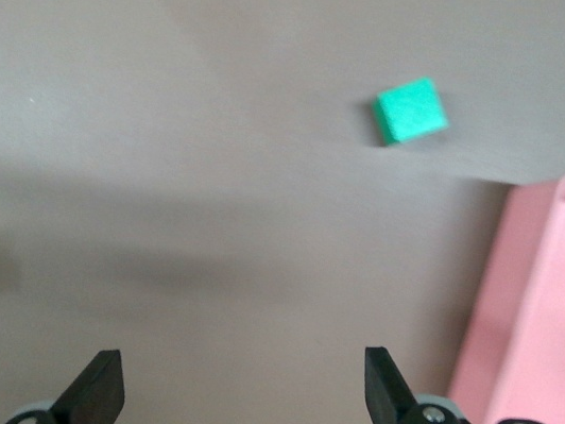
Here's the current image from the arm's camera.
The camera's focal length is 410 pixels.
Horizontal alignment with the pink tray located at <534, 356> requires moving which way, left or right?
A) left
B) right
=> B)
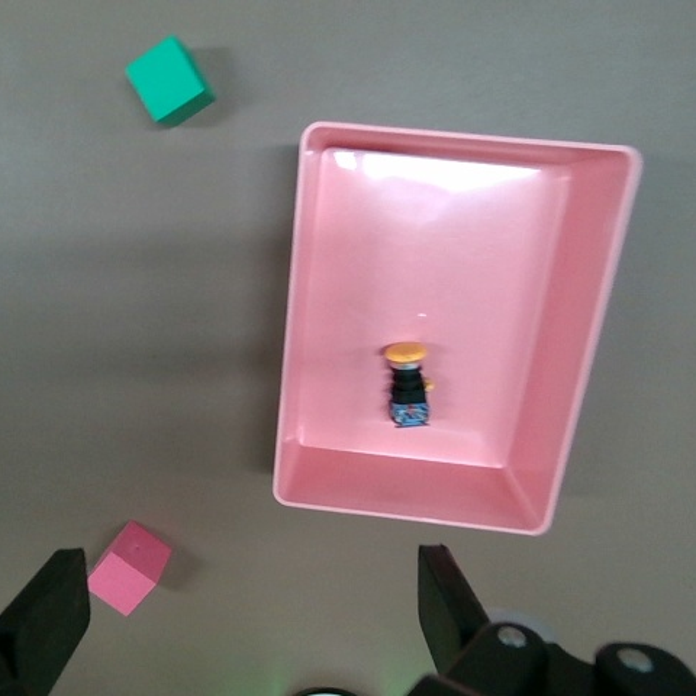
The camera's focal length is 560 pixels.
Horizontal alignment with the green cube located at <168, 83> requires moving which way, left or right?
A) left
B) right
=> A)
